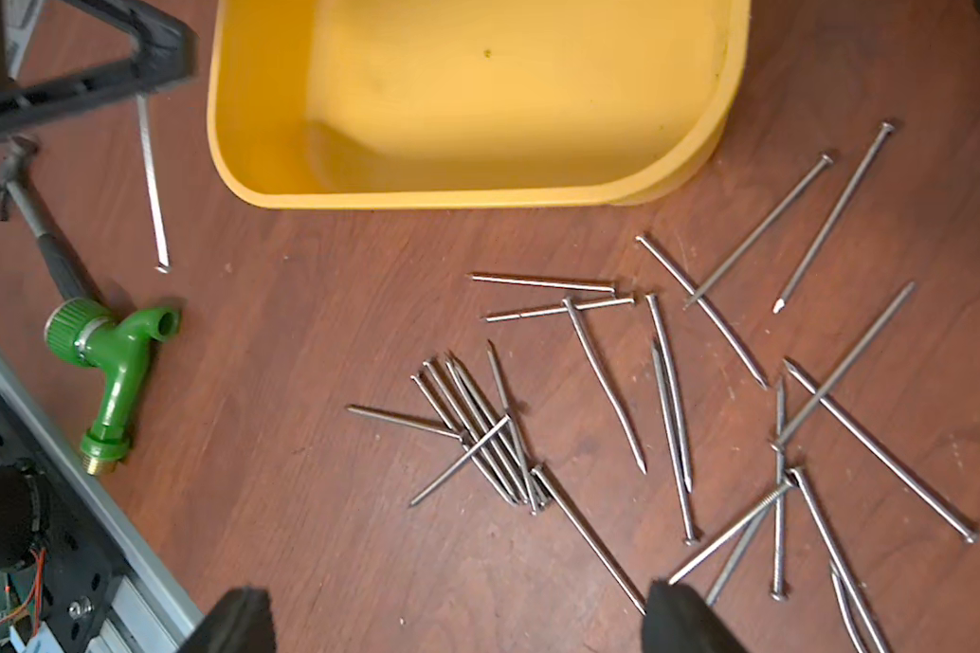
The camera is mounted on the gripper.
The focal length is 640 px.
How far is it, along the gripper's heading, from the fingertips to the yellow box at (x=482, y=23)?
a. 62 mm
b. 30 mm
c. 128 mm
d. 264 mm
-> d
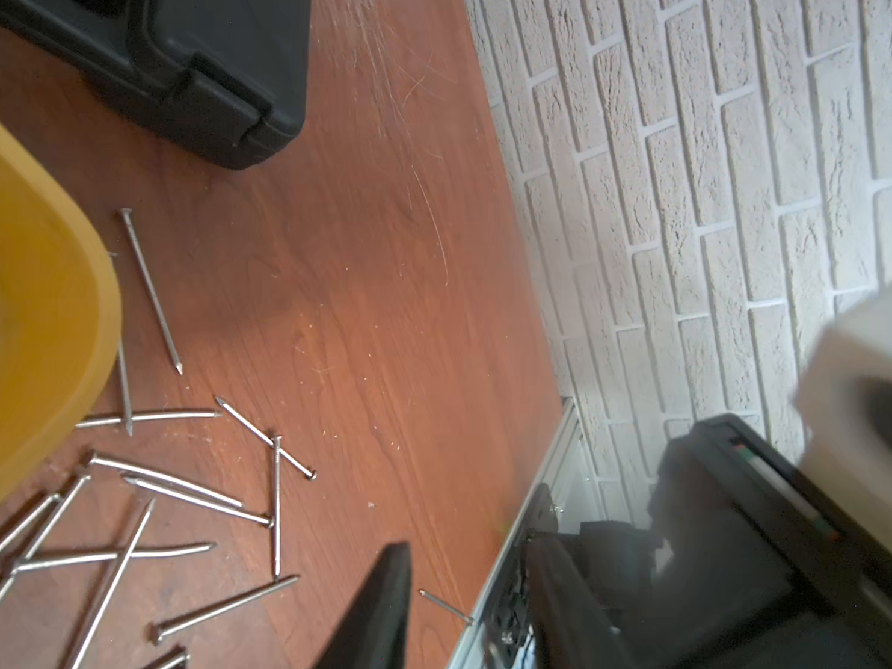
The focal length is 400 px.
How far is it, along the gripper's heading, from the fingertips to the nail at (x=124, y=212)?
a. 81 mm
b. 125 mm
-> b
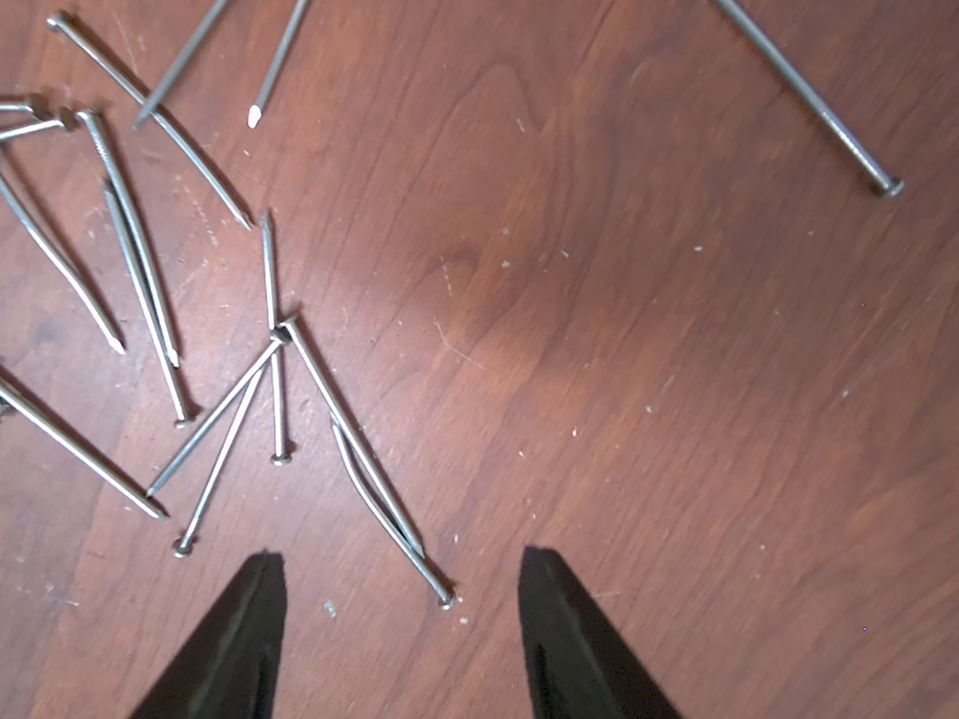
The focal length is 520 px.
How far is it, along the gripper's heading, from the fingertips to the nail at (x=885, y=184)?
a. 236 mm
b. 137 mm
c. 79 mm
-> c
